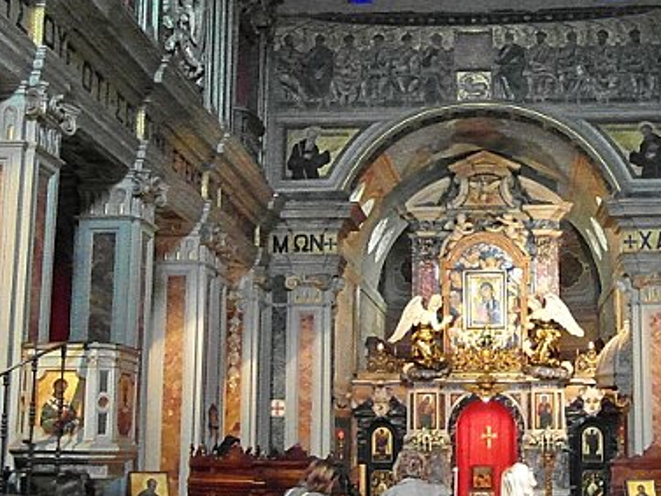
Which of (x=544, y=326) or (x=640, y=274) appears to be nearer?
(x=640, y=274)

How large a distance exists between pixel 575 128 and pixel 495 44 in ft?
6.97

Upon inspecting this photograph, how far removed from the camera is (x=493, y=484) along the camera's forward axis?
24810 mm

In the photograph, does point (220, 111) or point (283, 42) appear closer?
point (220, 111)

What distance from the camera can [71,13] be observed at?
36.8 feet

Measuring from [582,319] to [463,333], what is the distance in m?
3.49

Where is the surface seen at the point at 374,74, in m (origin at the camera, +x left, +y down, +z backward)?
(-0.80, -3.11, -21.25)

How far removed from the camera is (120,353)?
9548 millimetres

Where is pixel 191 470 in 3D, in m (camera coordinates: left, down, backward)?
(1.65, 2.68, -14.34)

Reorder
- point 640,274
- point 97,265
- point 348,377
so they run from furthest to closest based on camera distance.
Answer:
point 348,377
point 640,274
point 97,265

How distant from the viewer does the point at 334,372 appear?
69.7 ft

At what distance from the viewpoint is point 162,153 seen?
47.3 ft

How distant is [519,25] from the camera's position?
2103 centimetres

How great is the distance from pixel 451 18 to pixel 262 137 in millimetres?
4002

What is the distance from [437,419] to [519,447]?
1887 millimetres

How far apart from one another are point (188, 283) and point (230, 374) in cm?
302

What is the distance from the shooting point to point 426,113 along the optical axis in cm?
2076

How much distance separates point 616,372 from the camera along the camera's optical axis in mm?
24682

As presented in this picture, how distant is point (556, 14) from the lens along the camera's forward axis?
20.8m

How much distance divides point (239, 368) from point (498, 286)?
9.61 meters

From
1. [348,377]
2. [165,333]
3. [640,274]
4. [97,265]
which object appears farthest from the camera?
[348,377]

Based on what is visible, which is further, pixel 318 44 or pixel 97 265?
pixel 318 44

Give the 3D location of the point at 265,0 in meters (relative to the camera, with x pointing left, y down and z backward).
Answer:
(1.11, -4.28, -20.69)
